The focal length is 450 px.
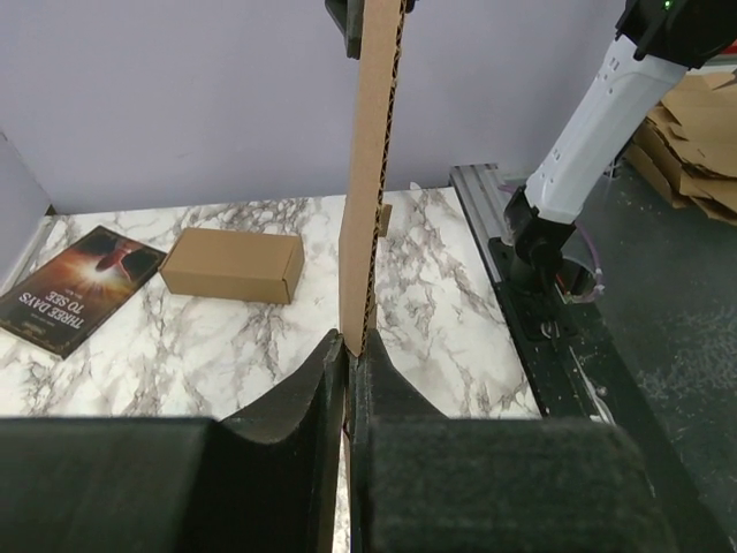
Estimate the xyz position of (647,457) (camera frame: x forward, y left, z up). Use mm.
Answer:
(489, -301, -192)

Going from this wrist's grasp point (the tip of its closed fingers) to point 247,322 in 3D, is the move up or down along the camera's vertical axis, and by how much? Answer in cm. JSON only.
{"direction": "down", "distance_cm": 3.6}

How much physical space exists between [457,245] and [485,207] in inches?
4.49

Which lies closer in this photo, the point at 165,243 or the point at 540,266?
the point at 540,266

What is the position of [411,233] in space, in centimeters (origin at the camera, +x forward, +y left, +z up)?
(74.8, -6.4, 8.1)

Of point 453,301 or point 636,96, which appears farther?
point 453,301

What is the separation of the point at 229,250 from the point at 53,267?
279 mm

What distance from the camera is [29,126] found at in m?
0.715

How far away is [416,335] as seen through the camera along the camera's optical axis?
23.85 inches

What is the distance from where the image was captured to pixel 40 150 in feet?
2.445

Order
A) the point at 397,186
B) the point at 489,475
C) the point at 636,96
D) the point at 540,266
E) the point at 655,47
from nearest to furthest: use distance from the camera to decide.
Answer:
the point at 489,475
the point at 655,47
the point at 636,96
the point at 540,266
the point at 397,186

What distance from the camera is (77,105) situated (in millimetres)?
699

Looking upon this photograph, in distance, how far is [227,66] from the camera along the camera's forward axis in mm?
683

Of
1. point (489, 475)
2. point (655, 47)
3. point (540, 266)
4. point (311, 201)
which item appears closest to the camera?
point (489, 475)

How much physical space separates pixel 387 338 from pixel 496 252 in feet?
0.766

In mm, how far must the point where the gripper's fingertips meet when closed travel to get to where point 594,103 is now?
431

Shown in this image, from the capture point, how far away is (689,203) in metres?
0.784

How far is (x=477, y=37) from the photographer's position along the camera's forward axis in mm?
696

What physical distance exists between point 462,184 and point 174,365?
57.2 cm

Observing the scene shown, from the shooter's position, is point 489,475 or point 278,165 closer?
point 489,475

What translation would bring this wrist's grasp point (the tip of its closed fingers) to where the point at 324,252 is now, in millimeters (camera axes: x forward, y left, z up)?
(569, 70, 66)

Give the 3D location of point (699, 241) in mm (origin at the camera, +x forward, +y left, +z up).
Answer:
(724, -530, 67)

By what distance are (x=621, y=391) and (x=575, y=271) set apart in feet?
0.669

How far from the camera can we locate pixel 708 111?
2.963 ft

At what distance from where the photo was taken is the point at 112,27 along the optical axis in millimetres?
627

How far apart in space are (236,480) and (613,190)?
3.017 feet

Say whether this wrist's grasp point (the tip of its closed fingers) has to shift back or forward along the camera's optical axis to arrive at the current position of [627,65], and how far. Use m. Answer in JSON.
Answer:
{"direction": "forward", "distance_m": 0.267}
